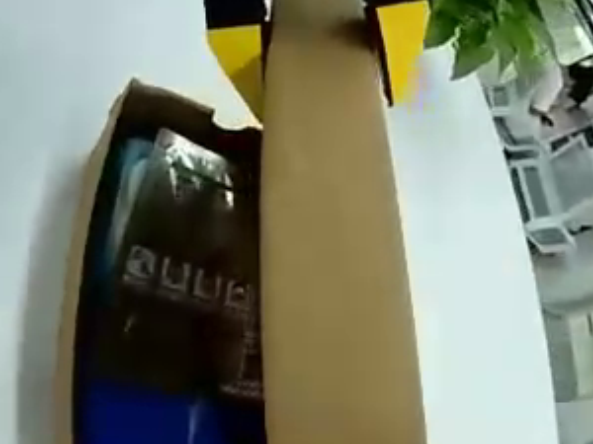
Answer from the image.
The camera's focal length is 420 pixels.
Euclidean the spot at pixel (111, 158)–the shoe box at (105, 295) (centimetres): 7.9
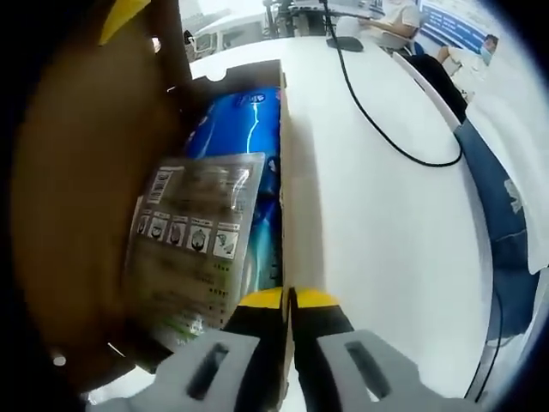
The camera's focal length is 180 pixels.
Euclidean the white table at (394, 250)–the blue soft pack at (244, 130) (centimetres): 18.0
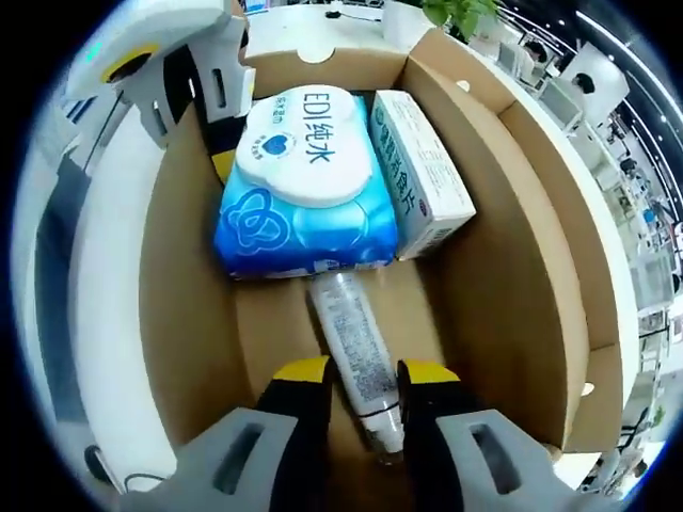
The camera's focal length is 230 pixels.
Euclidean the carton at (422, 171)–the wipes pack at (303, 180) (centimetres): 6.1
